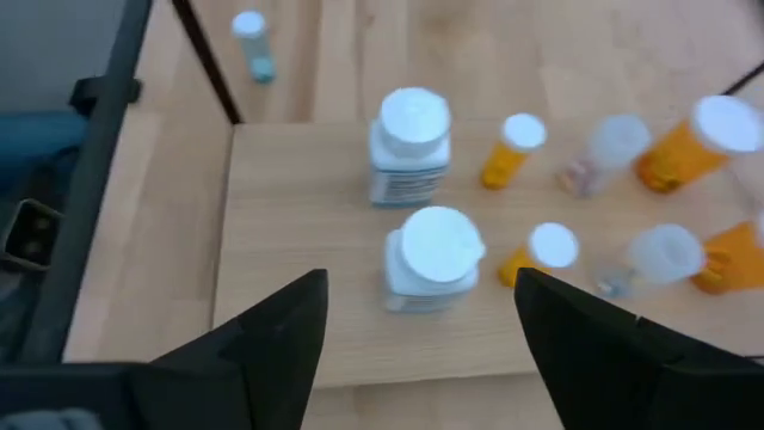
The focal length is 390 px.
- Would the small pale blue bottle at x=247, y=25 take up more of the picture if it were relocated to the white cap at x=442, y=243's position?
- yes
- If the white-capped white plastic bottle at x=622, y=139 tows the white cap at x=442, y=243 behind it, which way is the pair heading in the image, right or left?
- right
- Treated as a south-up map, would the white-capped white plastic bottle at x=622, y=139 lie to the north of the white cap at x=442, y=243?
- no
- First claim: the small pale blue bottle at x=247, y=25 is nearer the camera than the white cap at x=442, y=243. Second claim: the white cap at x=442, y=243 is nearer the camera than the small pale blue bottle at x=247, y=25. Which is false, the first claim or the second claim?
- the first claim
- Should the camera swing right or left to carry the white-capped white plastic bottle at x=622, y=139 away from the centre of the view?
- left
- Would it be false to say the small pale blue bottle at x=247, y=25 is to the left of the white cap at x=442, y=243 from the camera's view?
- no
